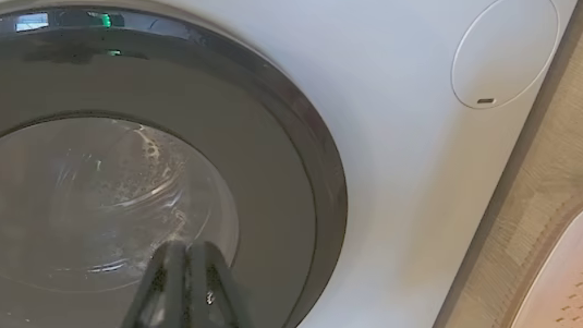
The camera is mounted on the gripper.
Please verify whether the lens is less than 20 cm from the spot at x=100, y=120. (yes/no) No.
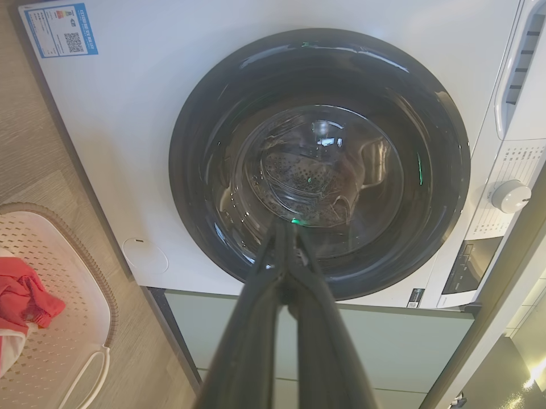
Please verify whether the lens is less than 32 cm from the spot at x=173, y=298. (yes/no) No.
